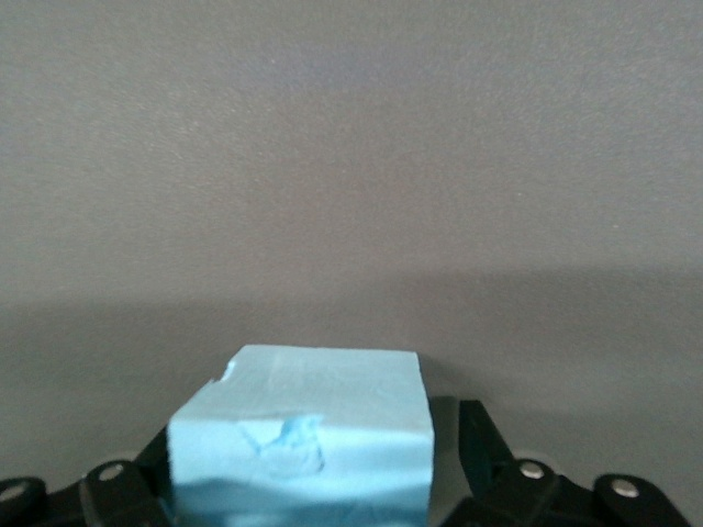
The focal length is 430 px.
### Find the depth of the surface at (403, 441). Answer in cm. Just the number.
9.8

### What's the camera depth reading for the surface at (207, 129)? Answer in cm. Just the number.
14.6

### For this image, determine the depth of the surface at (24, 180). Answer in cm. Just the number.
15.0

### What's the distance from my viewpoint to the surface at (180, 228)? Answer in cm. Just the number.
15.0

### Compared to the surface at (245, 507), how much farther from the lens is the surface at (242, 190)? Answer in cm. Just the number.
4.5

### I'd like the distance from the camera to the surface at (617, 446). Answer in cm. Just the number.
15.4

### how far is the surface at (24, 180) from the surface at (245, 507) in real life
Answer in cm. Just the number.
13.6

